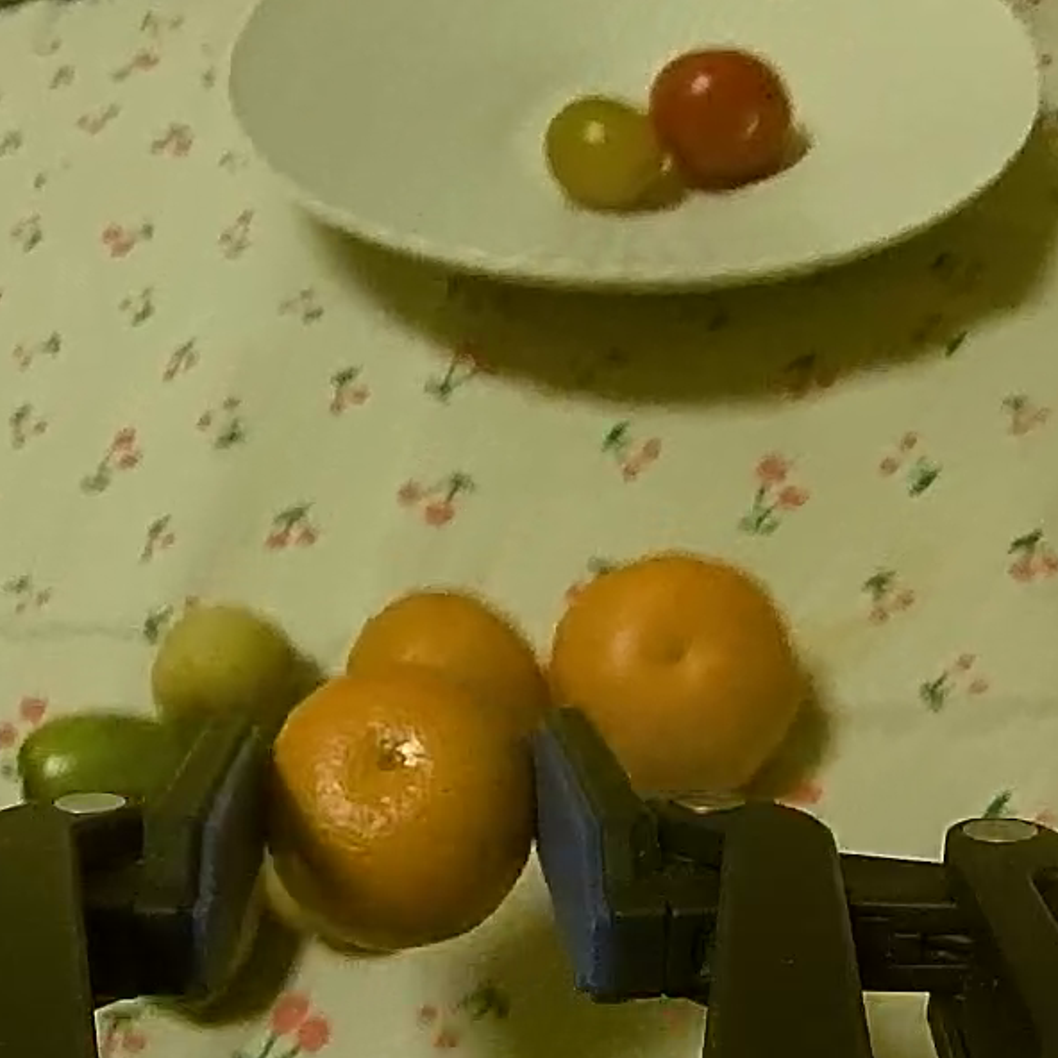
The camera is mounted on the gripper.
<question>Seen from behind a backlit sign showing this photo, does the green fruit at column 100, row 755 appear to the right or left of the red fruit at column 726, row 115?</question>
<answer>right</answer>
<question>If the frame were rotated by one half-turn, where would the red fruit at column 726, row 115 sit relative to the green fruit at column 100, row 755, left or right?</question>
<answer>left</answer>
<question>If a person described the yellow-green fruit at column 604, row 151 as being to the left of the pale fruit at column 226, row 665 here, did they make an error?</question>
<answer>yes</answer>
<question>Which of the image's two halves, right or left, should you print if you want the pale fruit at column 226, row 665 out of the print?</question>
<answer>right</answer>
